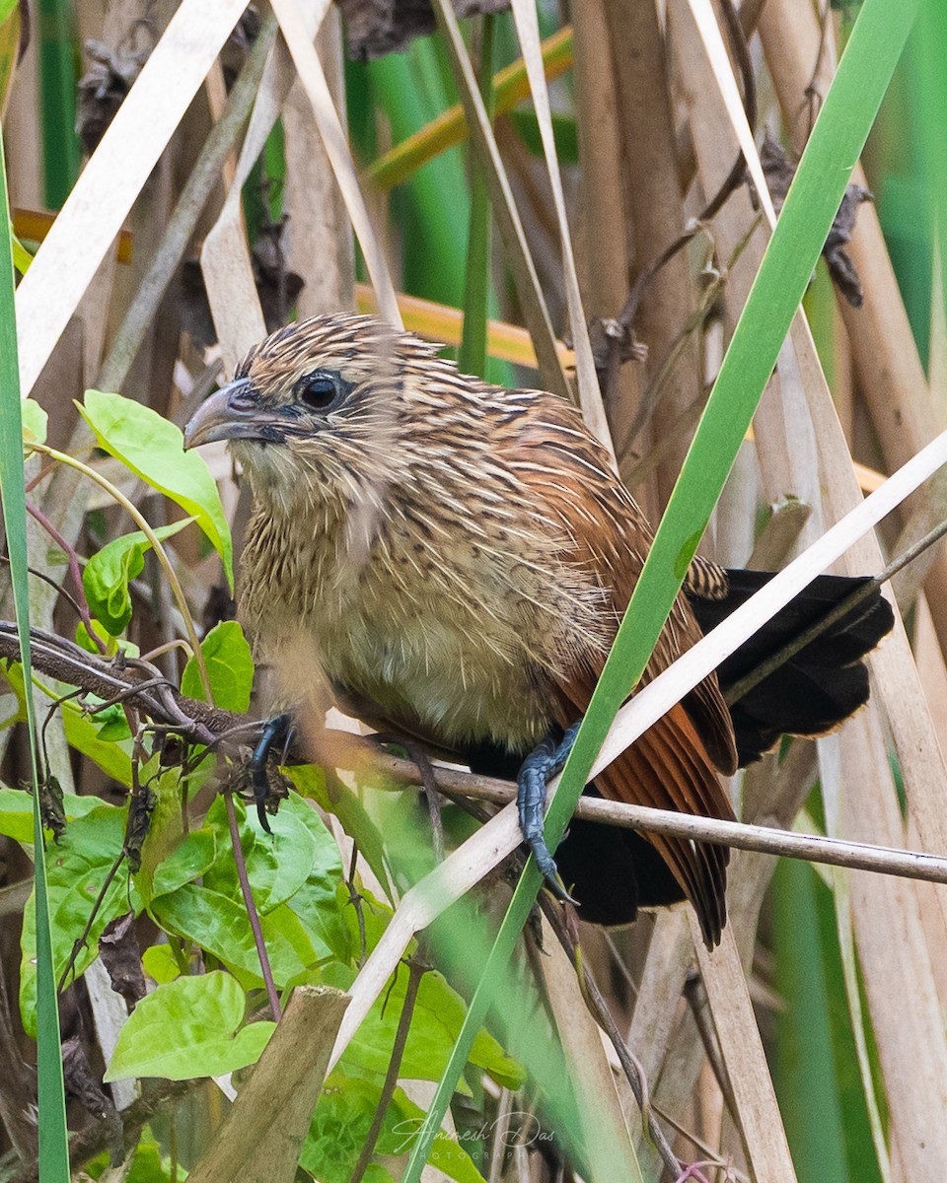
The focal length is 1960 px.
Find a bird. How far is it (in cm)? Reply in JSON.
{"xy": [502, 592], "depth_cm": 51.0}
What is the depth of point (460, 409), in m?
0.547
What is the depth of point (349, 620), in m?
0.520
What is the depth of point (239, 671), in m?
0.467
